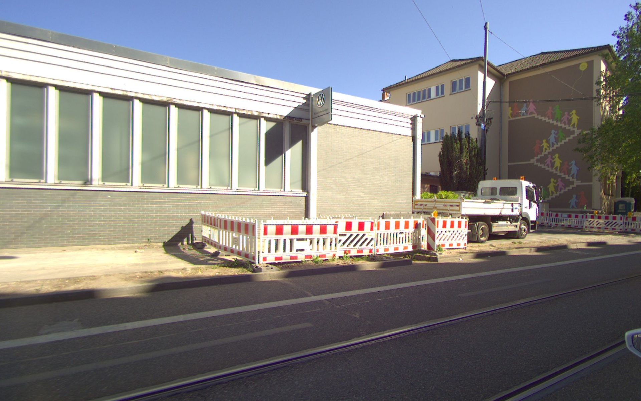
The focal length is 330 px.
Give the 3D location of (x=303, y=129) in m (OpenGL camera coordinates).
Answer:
(-0.79, 2.86, -13.36)

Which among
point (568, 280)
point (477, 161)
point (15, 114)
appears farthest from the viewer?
point (477, 161)

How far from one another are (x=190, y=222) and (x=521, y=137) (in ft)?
104

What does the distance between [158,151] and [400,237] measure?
27.5 feet

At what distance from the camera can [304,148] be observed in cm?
1333

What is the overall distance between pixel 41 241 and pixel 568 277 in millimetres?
13077

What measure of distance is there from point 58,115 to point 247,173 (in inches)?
223

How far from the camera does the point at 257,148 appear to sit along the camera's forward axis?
12248mm

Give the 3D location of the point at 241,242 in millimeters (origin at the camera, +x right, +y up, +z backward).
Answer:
(-1988, -925, -8022)

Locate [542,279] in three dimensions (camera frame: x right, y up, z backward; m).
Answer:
(4.37, -1.47, -6.53)

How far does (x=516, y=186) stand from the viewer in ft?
49.7

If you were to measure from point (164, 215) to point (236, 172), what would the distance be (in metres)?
2.77

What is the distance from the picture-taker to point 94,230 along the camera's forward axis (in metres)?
9.73

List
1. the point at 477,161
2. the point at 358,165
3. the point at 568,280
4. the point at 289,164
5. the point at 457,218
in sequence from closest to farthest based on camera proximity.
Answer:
the point at 568,280, the point at 457,218, the point at 289,164, the point at 358,165, the point at 477,161

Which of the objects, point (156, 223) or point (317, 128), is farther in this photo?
point (317, 128)

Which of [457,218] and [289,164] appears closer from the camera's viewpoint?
[457,218]

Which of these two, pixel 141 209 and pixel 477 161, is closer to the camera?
pixel 141 209

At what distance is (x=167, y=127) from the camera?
35.1 ft

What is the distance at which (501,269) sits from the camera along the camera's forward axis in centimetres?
764

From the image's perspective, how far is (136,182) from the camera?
1032 cm

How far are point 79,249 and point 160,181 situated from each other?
2.85 metres

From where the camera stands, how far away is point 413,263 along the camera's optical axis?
843 cm

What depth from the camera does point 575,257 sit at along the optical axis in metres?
9.56
